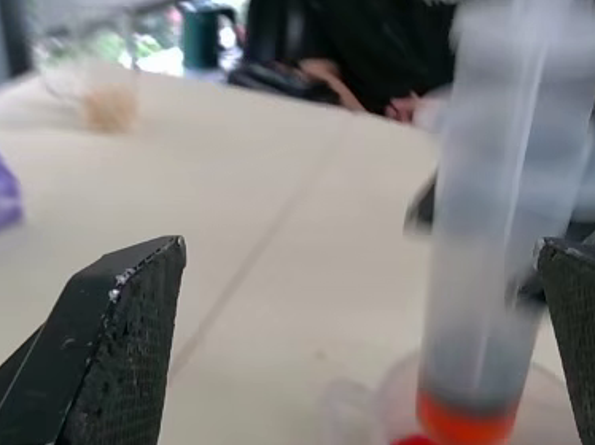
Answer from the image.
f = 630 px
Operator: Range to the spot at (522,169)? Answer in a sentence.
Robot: From the lens, the spot at (522,169) is about 154 millimeters away.
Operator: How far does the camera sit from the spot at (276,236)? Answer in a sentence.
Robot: Seen from the camera, the spot at (276,236) lies at a depth of 515 millimeters.
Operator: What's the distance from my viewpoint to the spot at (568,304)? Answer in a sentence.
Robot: The depth of the spot at (568,304) is 93 millimeters.
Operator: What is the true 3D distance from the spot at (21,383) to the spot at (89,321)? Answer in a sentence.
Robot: Between the spot at (21,383) and the spot at (89,321), the distance is 9 millimeters.
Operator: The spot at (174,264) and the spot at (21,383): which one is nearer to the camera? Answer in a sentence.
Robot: Of the spot at (174,264) and the spot at (21,383), the shallower in depth is the spot at (21,383).
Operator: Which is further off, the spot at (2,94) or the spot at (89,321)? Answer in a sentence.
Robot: Of the pair the spot at (2,94) and the spot at (89,321), the one farther out is the spot at (2,94).
